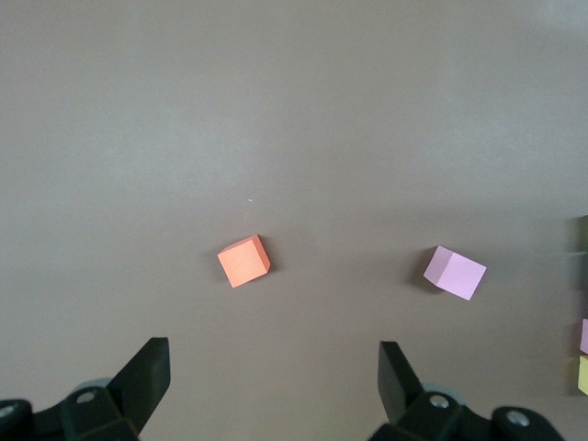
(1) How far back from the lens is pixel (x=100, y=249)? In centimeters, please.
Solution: 63.5
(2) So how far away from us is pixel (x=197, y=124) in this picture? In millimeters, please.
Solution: 605
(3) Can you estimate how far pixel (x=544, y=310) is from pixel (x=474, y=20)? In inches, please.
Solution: 20.3
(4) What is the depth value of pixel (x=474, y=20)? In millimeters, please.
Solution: 576
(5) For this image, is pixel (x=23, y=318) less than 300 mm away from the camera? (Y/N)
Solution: N
